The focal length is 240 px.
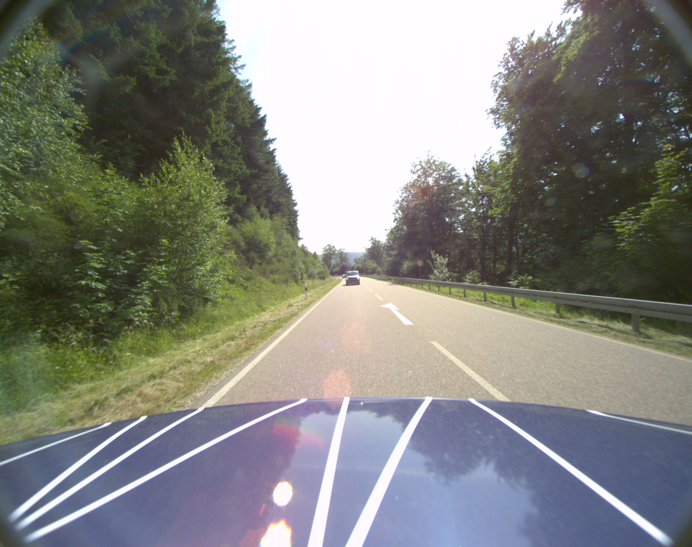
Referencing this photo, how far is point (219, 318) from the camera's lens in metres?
9.42

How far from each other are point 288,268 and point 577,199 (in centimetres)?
2669

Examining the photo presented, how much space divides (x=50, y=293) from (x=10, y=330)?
50.6 inches

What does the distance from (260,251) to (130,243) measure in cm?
1648

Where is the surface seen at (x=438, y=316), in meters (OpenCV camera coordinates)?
(3.25, 1.45, 8.69)

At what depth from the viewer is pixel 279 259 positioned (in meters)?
30.1

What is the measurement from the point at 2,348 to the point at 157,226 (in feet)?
12.9

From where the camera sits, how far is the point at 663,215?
273 inches

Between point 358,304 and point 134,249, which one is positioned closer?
point 134,249

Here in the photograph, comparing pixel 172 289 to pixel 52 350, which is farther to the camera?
pixel 172 289

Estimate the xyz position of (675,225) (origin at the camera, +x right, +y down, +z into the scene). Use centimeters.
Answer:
(944, -147, 701)

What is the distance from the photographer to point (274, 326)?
8014 mm

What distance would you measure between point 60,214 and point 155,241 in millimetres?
2211

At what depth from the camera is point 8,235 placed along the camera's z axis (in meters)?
5.00

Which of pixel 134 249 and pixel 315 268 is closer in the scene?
pixel 134 249

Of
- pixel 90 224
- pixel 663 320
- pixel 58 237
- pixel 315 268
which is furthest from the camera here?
pixel 315 268

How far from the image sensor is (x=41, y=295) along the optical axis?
17.1 feet

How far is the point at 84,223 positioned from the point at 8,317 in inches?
142

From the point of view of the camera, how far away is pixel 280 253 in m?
25.8

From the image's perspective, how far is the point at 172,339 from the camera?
22.9ft

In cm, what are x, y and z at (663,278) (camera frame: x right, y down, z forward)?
(944, 7, 726)

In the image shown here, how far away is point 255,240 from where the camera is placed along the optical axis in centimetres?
2322

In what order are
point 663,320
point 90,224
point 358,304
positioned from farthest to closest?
point 358,304 > point 90,224 > point 663,320
